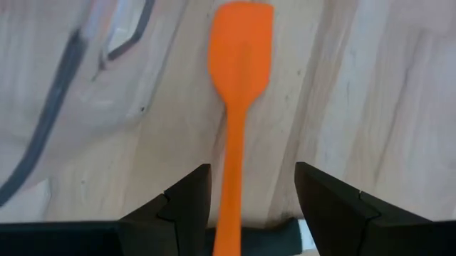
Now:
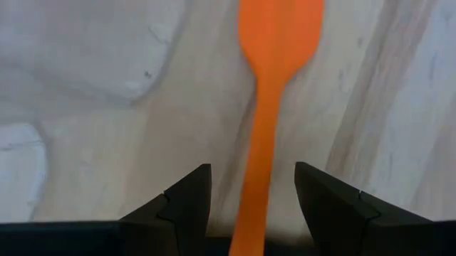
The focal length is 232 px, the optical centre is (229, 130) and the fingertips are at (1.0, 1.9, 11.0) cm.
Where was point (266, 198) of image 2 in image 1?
[239, 192]
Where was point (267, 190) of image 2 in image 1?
[240, 186]
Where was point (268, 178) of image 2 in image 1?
[240, 176]
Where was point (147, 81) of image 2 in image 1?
[140, 113]
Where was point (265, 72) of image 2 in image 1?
[232, 101]
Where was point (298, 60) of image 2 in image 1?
[256, 91]
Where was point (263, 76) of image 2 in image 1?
[231, 103]
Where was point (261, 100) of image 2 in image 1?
[230, 121]
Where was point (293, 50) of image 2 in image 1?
[251, 82]
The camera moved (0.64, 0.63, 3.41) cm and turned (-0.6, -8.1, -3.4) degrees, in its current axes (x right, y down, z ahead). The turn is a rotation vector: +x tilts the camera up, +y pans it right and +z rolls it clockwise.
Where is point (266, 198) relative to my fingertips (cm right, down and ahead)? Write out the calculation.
Match in image 1: (239, 192)
Lens distortion: small
Without the rotation = (239, 192) rotated by (0.6, 8.1, 3.4) degrees = (268, 192)
Parallax in y = 192 - 198 = -6 px, too small to triangulate
Depth by eye ≈ 10.7 cm
Right of the camera = (x - centre x) * depth / focal length = (266 - 229) * 10.7 / 232 = 1.7 cm
Down from the camera = (y - centre y) * depth / focal length = (198 - 130) * 10.7 / 232 = 3.1 cm
From the fingertips = (right, down, depth) - fingertips = (1.7, 3.1, 10.7) - (1.0, 1.9, 11.0) = (0.7, 1.2, -0.3) cm
Between the fingers? maybe
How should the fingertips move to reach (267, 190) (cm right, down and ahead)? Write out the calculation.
Match in image 1: (240, 186)
Lens distortion: small
Without the rotation = (240, 186) rotated by (0.6, 8.1, 3.4) degrees = (270, 186)
Parallax in y = 186 - 190 = -4 px, too small to triangulate
Depth by eye ≈ 10.7 cm
Right of the camera = (x - centre x) * depth / focal length = (267 - 229) * 10.7 / 232 = 1.8 cm
Down from the camera = (y - centre y) * depth / focal length = (190 - 130) * 10.7 / 232 = 2.8 cm
From the fingertips = (right, down, depth) - fingertips = (1.8, 2.8, 10.7) - (1.0, 1.9, 11.0) = (0.8, 0.9, -0.3) cm
Between the fingers? yes
